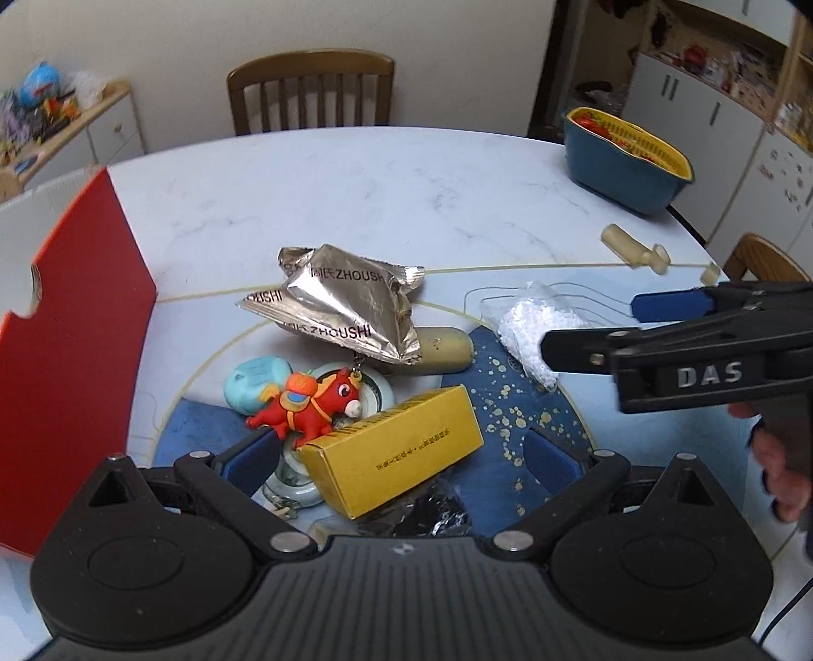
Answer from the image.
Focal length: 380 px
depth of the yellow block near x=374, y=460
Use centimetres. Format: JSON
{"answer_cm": 13.8}
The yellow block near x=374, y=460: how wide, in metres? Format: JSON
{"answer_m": 0.033}
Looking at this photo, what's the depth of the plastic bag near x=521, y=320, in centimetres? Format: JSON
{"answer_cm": 22.1}
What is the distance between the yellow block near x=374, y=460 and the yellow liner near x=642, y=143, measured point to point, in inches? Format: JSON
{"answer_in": 21.4}
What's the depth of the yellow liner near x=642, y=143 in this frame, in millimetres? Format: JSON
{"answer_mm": 405}
